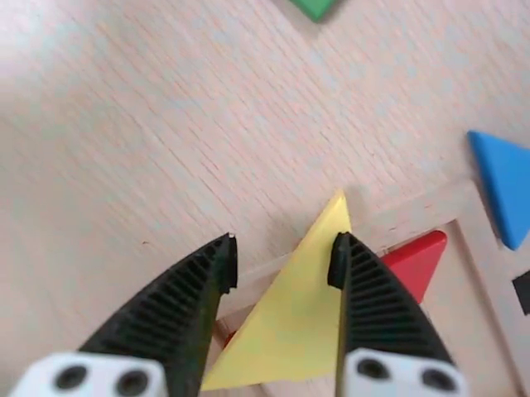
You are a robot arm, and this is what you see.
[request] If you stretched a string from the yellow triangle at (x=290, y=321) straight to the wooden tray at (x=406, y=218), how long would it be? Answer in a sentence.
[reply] As the crow flies, the yellow triangle at (x=290, y=321) to the wooden tray at (x=406, y=218) is 0.057 m.
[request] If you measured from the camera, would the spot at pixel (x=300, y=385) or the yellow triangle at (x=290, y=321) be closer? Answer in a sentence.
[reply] In this photo, of the spot at pixel (x=300, y=385) and the yellow triangle at (x=290, y=321), the one closer to the camera is the yellow triangle at (x=290, y=321).
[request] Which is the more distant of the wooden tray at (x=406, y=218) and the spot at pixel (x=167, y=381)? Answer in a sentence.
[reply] Of the pair the wooden tray at (x=406, y=218) and the spot at pixel (x=167, y=381), the one farther out is the wooden tray at (x=406, y=218).
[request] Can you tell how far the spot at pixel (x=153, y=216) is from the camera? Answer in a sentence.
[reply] The range from the camera to the spot at pixel (x=153, y=216) is 0.139 m.
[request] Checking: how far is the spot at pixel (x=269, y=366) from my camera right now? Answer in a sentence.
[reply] The camera sees the spot at pixel (x=269, y=366) at a depth of 0.145 m.
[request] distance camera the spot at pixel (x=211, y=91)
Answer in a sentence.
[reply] Seen from the camera, the spot at pixel (x=211, y=91) lies at a depth of 0.122 m.
